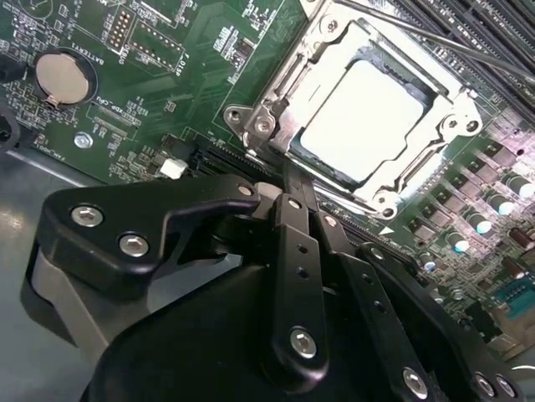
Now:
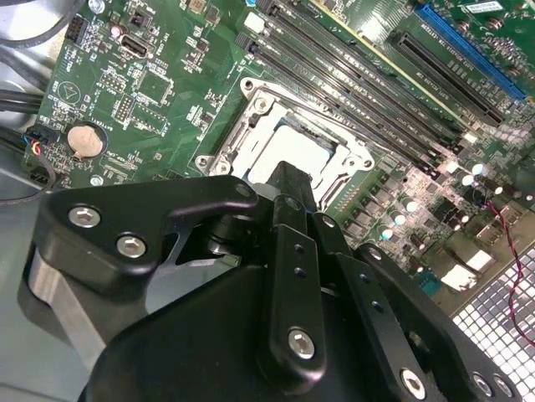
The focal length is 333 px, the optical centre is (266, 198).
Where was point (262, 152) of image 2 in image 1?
[325, 103]
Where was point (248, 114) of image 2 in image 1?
[309, 40]
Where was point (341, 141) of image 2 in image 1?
[441, 89]
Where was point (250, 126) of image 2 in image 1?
[310, 60]
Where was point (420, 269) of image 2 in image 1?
[521, 274]
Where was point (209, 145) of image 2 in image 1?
[246, 90]
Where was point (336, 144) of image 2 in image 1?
[434, 94]
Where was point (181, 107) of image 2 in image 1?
[207, 29]
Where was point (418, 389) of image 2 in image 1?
on the gripper
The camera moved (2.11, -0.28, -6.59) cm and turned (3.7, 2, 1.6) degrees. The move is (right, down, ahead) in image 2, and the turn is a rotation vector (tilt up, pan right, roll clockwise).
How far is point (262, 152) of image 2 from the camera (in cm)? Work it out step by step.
Match in image 1: (325, 103)
Lens distortion: small
Corrected for the turn = (325, 103) rotated by (-3.7, -2, -1.6) degrees = (310, 125)
Shift in x = 310 - 262 = 48 px
Pixels from centre = 310 - 266 = 44 px
Depth = (focal length * move right - pixels from centre * move ahead) / shift = (333 * 2.11 - 44 * (-6.59)) / 48 = (702.63 - (-289.96)) / 48 = 992.59 / 48 = 20.7 cm
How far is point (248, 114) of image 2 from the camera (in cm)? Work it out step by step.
Match in image 1: (309, 40)
Lens distortion: small
Corrected for the turn = (309, 40) rotated by (-3.7, -2, -1.6) degrees = (292, 65)
Shift in y = 65 - 114 = -49 px
Pixels from centre = 65 - 198 = -133 px
Depth = (focal length * move down - pixels from centre * move ahead) / shift = (333 * (-0.28) - (-133) * (-6.59)) / (-49) = (-93.24 - 876.47) / (-49) = -969.71 / (-49) = 19.8 cm
